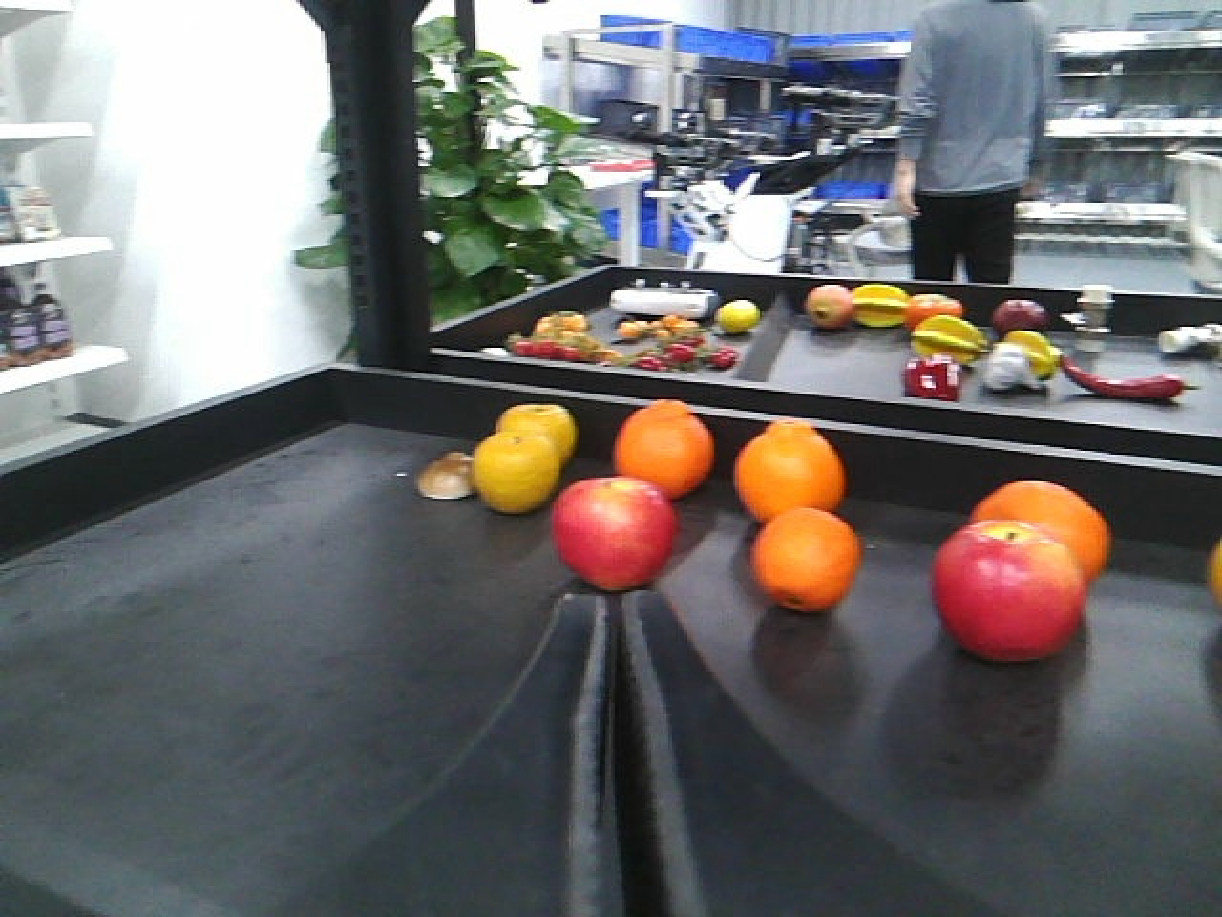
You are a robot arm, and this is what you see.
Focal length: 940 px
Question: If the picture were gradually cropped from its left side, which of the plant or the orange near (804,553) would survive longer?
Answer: The orange

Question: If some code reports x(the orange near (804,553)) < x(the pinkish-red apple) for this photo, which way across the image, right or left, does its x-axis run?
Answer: Right

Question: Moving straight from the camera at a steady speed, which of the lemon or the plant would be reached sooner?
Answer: The lemon

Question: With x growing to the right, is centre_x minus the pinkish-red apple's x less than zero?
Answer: Yes

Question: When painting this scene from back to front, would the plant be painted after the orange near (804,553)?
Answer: No

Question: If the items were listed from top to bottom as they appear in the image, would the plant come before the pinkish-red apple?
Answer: Yes

